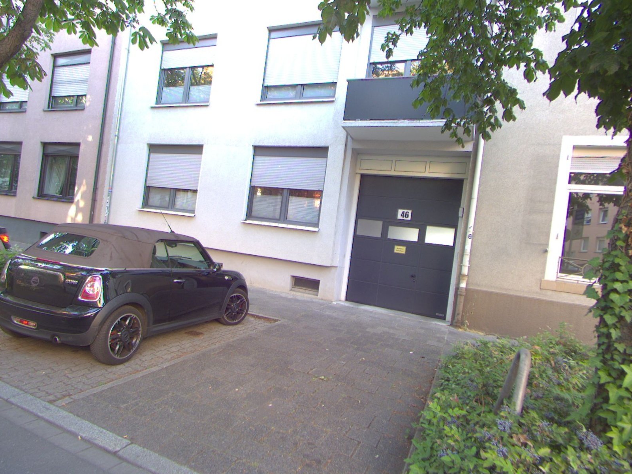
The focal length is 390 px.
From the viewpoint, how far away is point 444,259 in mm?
8855

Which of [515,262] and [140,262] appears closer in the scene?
[140,262]

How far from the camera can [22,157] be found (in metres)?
13.7

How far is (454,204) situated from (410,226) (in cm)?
104

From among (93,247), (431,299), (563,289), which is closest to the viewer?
(93,247)

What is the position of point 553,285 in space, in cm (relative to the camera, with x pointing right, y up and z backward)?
(442, -87, -750)

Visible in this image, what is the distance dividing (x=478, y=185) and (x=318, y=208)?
3.55m

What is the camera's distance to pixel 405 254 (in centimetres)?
920

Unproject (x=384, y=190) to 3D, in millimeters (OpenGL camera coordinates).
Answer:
(1634, 1057, -9424)

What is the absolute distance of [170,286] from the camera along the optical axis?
15.9 feet

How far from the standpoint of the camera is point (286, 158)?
32.2 feet

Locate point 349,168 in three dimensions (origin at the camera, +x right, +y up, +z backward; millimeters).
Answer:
(779, 1539, -9145)

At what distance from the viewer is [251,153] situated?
10.1 meters

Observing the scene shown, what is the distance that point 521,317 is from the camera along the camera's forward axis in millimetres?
7619

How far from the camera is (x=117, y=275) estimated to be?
4016 millimetres

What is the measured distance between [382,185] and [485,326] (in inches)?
147

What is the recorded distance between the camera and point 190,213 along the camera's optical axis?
1087cm

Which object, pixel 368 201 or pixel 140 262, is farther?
pixel 368 201

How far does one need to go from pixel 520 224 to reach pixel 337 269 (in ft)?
12.6

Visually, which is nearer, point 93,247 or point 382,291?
point 93,247

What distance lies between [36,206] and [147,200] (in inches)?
198

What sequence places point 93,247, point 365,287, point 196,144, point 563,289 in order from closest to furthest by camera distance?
point 93,247 → point 563,289 → point 365,287 → point 196,144

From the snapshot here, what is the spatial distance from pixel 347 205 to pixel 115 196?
743 cm
